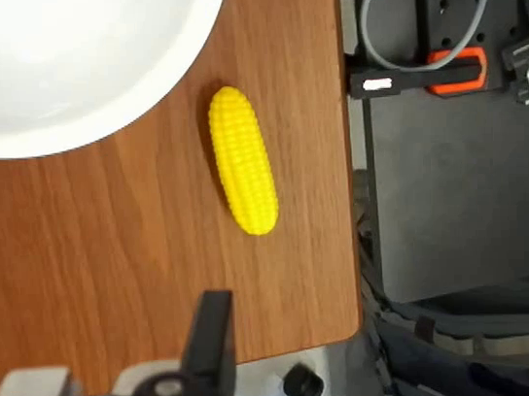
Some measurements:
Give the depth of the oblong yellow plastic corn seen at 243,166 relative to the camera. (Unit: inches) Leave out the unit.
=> 16.1
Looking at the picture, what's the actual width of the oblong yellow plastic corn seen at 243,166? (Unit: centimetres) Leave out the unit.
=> 3.0
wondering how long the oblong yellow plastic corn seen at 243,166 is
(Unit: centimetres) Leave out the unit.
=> 8.9
